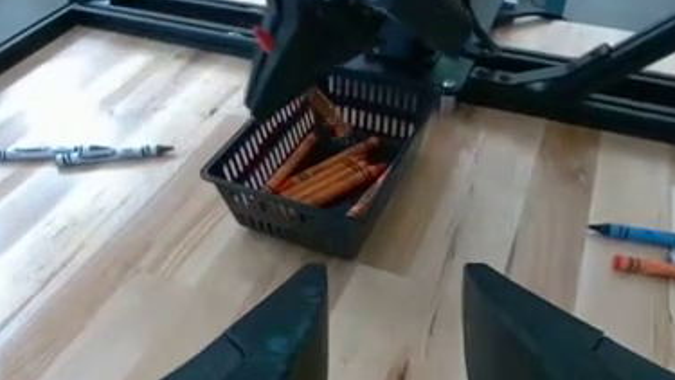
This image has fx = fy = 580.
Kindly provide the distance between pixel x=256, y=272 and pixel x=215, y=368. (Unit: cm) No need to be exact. Straight line: 31 cm.
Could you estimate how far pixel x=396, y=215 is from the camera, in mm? I'd say 407 mm.
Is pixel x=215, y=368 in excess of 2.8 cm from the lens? yep
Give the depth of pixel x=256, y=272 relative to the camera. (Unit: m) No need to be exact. Its depth is about 0.37 m.
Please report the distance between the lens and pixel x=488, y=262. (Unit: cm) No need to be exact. About 37 cm from the camera.
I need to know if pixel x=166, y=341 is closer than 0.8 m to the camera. yep
